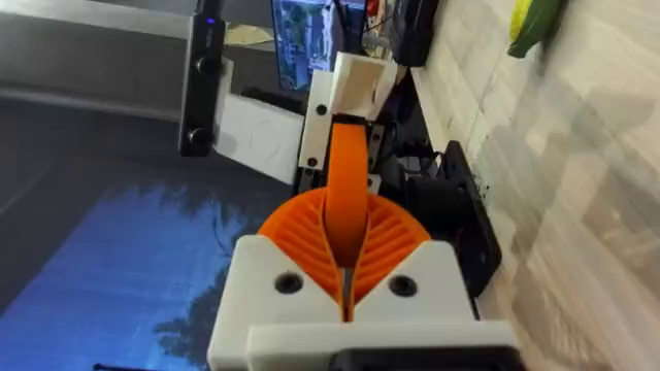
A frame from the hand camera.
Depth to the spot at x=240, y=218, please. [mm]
~2477mm

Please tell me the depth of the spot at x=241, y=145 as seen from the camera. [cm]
~33.3cm

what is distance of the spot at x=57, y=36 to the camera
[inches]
~104.6in

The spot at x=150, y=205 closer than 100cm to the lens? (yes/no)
no

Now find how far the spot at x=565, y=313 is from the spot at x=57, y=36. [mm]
~3384mm

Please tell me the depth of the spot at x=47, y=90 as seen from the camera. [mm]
~2879mm

